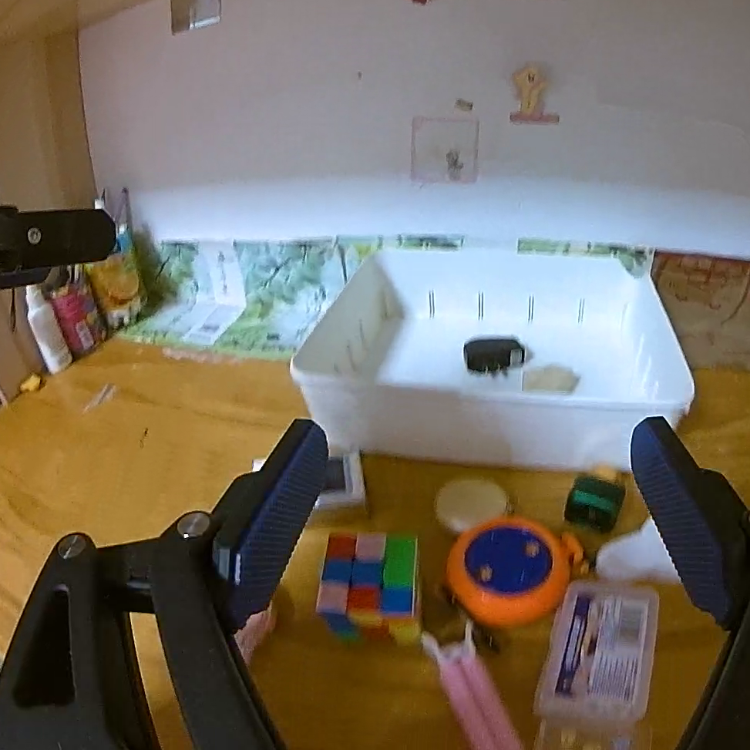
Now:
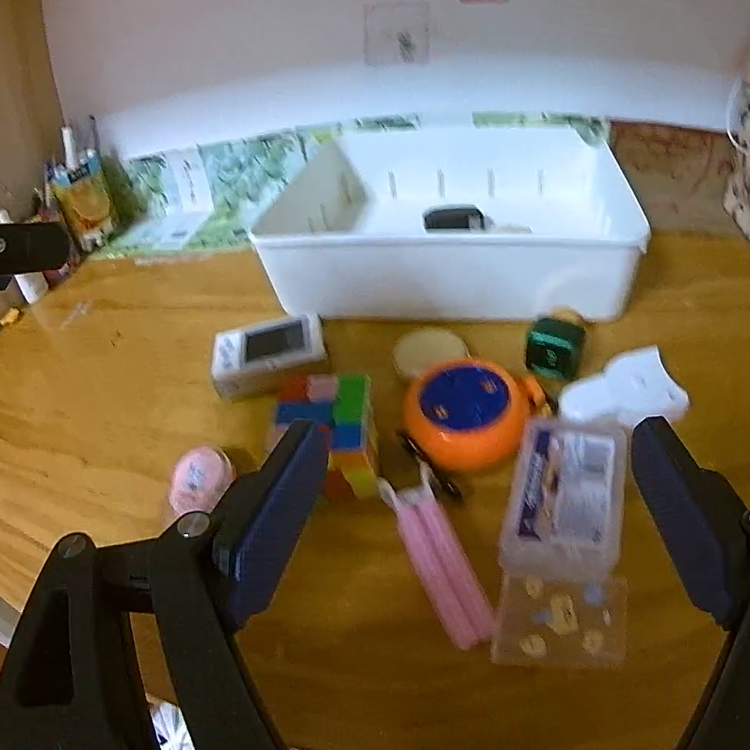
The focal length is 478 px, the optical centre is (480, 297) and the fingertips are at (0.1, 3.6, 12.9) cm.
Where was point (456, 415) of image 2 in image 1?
[500, 576]
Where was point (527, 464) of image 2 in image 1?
[566, 626]
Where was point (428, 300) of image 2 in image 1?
[470, 447]
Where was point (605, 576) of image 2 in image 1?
[633, 728]
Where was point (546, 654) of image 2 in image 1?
out of view
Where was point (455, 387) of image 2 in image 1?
[499, 547]
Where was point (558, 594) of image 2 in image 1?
[589, 744]
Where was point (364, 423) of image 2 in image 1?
[413, 588]
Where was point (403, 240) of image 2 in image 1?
[452, 397]
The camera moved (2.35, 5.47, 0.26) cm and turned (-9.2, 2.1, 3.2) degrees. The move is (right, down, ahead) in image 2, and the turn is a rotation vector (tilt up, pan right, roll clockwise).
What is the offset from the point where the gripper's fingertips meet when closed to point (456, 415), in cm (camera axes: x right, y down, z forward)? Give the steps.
Same point in image 1: (500, 576)
Lens distortion: too large to triangulate
Depth ≈ 26.2 cm
Right of the camera = (x − centre x) × depth / focal length = (456 − 480) × 26.2 / 478 = -1.3 cm
Down from the camera = (y − centre y) × depth / focal length = (415 − 297) × 26.2 / 478 = 6.5 cm
Offset = (right, down, depth) − fingertips = (-1.3, 6.5, 26.2) − (0.1, 3.6, 12.9) = (-1.4, 2.9, 13.3) cm
Between the fingers? no
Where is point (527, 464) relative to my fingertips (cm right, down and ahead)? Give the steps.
Same point in image 1: (566, 626)
Lens distortion: too large to triangulate
Depth ≈ 23.6 cm
Right of the camera ≈ 2.4 cm
Down from the camera ≈ 8.6 cm
Offset = (right, down, depth) − fingertips = (2.4, 8.6, 23.6) − (0.1, 3.6, 12.9) = (2.3, 5.0, 10.7) cm
Between the fingers? no
